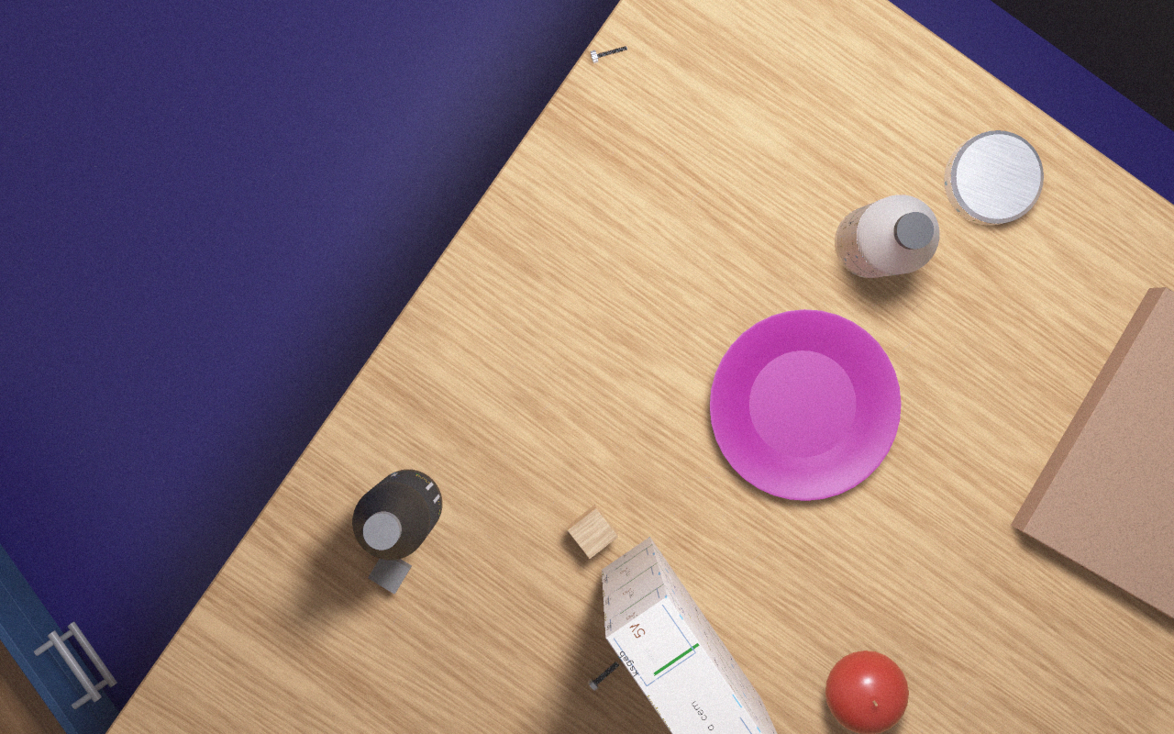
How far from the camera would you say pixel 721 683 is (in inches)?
44.20

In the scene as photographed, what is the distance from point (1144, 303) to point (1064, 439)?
0.479 feet

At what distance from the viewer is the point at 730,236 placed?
141.8 centimetres

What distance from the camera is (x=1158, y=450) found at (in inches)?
54.39

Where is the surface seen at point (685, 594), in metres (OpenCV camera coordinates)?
(0.088, 0.204, 1.357)

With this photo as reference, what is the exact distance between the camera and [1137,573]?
1.385 meters

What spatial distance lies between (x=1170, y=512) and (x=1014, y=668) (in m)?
0.205

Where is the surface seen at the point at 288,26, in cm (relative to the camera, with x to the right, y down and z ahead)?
(-41.1, -46.9, 208.4)

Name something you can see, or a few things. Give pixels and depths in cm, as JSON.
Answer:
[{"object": "bottle", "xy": [397, 514], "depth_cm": 126.3}, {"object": "plate", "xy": [805, 405], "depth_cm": 141.9}]

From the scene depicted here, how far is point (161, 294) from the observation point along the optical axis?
209.6 cm

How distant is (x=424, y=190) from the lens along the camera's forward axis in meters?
2.092

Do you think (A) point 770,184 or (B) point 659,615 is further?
(A) point 770,184

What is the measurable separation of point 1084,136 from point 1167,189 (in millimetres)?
136

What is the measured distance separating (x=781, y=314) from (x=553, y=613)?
353 mm

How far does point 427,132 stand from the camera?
6.854 feet

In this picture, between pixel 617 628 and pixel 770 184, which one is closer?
pixel 617 628

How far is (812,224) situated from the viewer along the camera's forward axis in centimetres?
141.7
